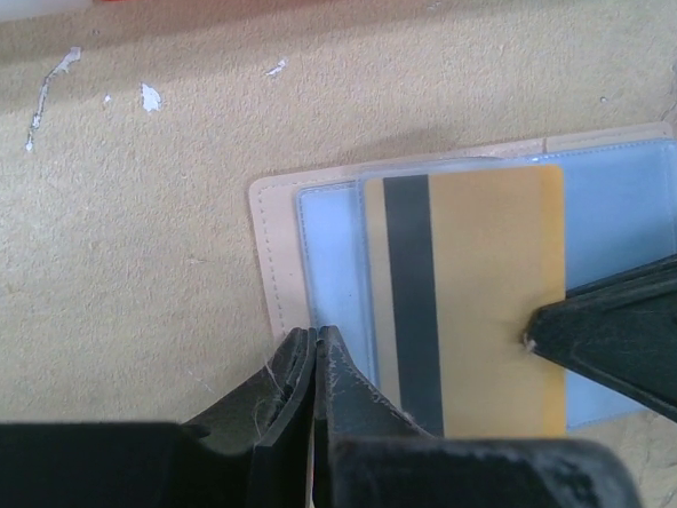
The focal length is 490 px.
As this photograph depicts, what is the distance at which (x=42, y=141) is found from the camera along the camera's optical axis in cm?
12.9

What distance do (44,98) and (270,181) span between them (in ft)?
0.206

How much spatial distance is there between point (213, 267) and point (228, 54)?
61 millimetres

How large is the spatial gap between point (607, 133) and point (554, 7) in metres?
0.048

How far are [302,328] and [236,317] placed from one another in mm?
22

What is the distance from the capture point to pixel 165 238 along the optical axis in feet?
0.459

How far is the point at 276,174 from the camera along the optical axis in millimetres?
146

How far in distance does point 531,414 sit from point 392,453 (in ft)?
0.419

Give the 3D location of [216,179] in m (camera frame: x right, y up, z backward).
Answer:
(-0.035, 0.022, -0.142)

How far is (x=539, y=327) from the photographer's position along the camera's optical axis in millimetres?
132

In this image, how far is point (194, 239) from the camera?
14.2cm

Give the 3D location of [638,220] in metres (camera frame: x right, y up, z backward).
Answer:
(0.109, 0.012, -0.176)

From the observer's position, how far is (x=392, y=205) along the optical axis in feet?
0.452

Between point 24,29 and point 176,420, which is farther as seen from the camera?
point 176,420

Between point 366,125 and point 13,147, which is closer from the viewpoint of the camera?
point 13,147

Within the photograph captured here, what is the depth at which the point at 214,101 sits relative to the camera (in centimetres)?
13.9

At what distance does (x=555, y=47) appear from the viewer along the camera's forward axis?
16.7 cm

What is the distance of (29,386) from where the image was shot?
0.135 meters

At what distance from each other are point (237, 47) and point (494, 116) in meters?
0.085

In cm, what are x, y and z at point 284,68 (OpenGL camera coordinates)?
(-1.6, 5.4, -14.4)
